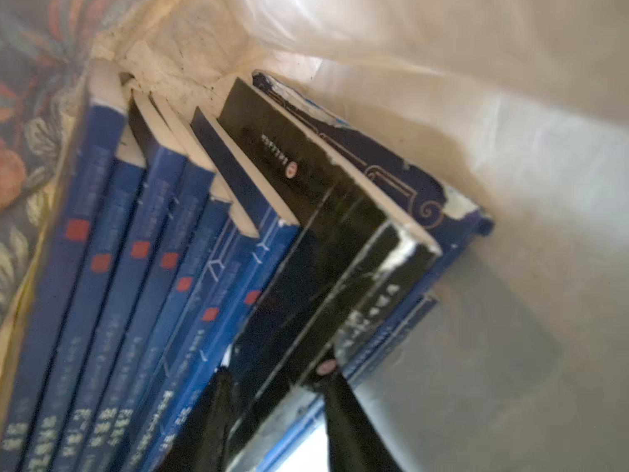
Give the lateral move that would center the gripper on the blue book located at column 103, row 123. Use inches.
Left 1.9in
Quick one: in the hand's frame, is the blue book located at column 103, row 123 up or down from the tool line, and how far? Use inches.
Up 3.0in
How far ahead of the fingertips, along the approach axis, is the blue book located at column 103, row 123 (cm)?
1.6cm
